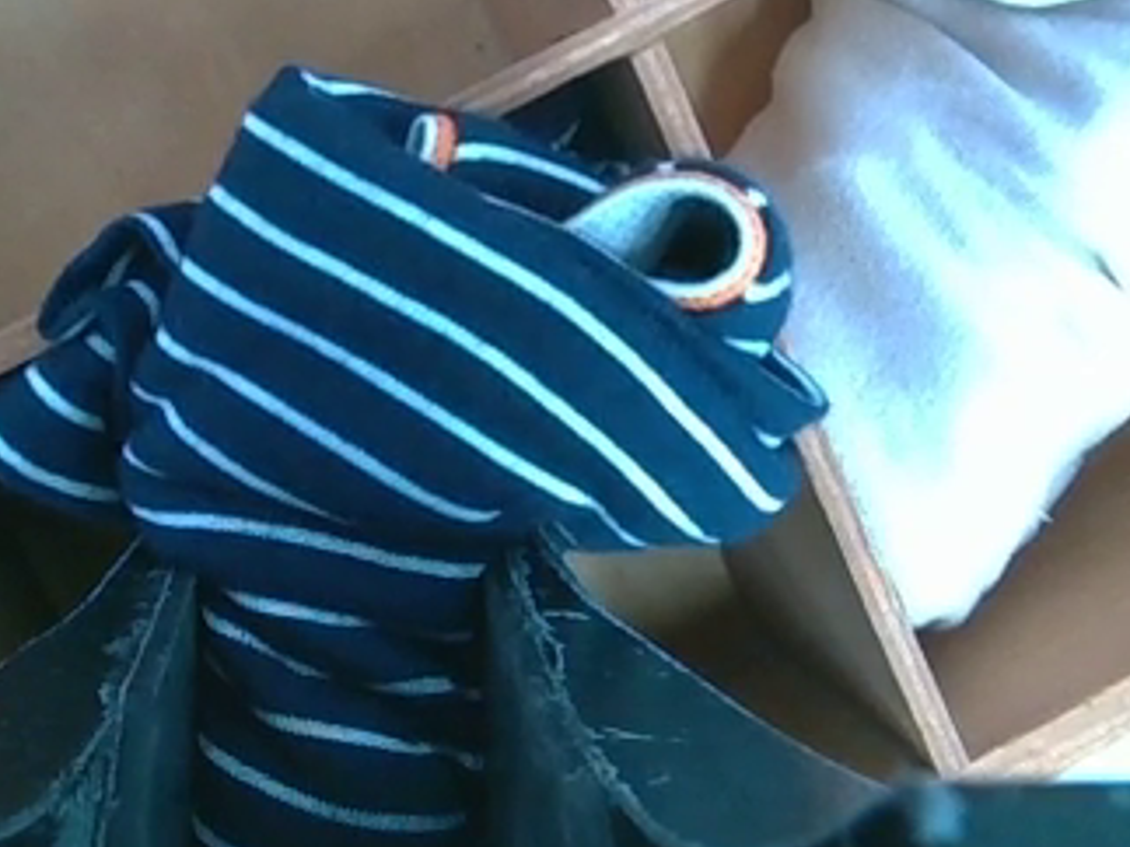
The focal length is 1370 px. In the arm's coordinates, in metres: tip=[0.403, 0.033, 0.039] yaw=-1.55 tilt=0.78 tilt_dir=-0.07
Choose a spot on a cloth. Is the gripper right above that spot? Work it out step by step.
Cloth: at (428, 341)
Spot straight below the gripper: (348, 533)
Gap right in the picture ≈ 0.005 m
Gap up in the picture ≈ 0.023 m
Picture right, in the arm's axes = (cos(yaw), sin(yaw)) = (cos(-1.55), sin(-1.55)) = (0.021, -1.000)
Picture up, in the arm's axes = (-sin(yaw), cos(yaw)) = (1.000, 0.021)
Move = gap right · picture right + gap up · picture up = 0.005 · (0.021, -1.000) + 0.023 · (1.000, 0.021) = (0.023, -0.005) m
New position = tip + move = (0.403, 0.033) + (0.023, -0.005) = (0.426, 0.028) m
Distance to move = √(0.023² + (-0.005)²) = 0.024 m
Lined up (within 0.02 m)? 0.024 ≥ 0.02, so no
